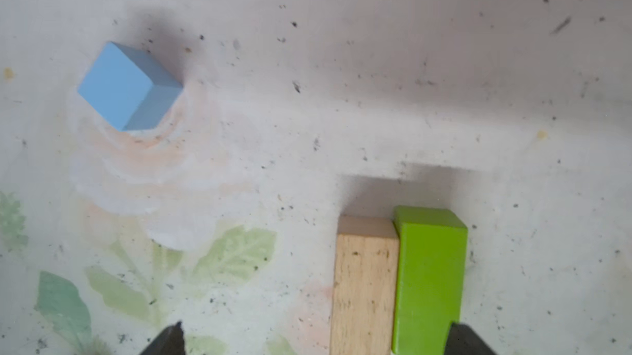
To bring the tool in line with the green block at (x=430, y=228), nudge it right.
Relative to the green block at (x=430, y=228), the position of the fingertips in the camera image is lower.
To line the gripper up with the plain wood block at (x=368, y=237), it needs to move 0.026 meters right.
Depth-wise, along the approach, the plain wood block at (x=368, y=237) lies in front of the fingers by 0.063 meters.
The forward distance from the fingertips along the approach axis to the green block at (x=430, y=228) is 0.061 meters.
